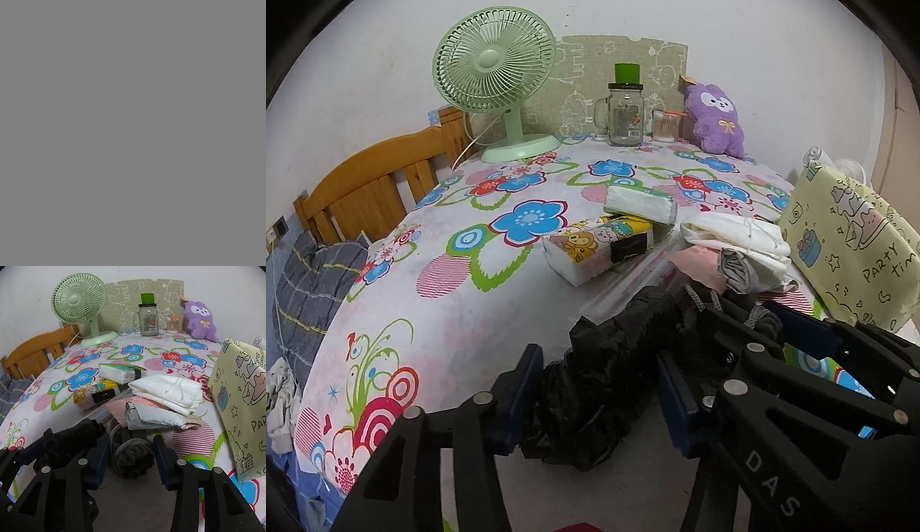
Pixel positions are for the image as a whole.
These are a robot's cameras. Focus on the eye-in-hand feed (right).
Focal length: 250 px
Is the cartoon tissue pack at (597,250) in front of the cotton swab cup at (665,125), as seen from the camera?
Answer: yes
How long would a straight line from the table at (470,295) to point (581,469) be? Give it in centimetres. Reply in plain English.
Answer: The 3D distance between the table at (470,295) and point (581,469) comes to 14.3 centimetres.
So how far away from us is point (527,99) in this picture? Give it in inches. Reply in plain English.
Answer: In camera coordinates, point (527,99) has a depth of 18.7 inches.
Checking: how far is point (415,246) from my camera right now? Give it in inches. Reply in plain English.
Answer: Point (415,246) appears at a camera distance of 8.9 inches.
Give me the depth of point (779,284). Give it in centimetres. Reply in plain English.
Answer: Looking through the camera, point (779,284) is about 12.6 centimetres away.
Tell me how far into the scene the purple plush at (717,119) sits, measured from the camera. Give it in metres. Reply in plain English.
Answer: Along the camera's viewing axis, the purple plush at (717,119) is 0.423 metres out.
